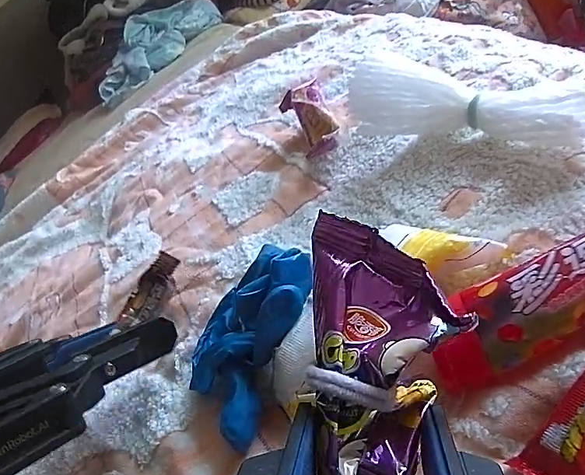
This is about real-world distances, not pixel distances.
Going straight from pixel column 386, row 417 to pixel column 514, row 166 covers 16.6 cm.
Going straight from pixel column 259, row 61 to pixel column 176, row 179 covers 26.1 cm.
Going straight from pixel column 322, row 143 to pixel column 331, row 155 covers 1.8 cm.
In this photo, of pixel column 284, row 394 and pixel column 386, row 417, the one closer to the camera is pixel column 386, row 417.
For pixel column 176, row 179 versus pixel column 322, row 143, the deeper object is pixel column 176, row 179.
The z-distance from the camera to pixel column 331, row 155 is 30.2 cm.
